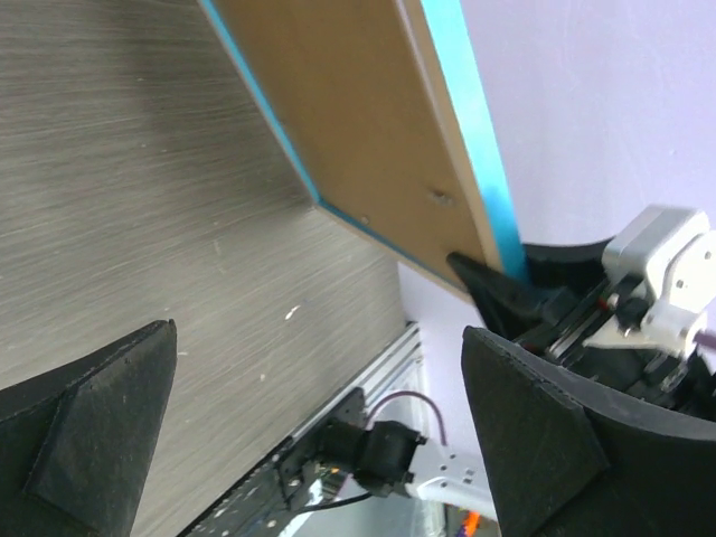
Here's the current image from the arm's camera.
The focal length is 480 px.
How far does the camera sit from the spot at <618, 52>?
Answer:
24.2 inches.
what's the real distance the spot at <288, 303> to the spot at <54, 477>
Answer:
20.8 inches.
The spot at <351, 330> is how far from the spot at <73, 273>?
Answer:
16.9 inches.
The spot at <73, 273> or the spot at <352, 276>: which one is farther away from the camera?
Answer:
The spot at <352, 276>.
Depth estimate for the spot at <76, 327>, please.
Answer:
15.0 inches.
How do the spot at <54, 477> and the spot at <351, 330> compare, which is closer to the camera?
Answer:
The spot at <54, 477>.
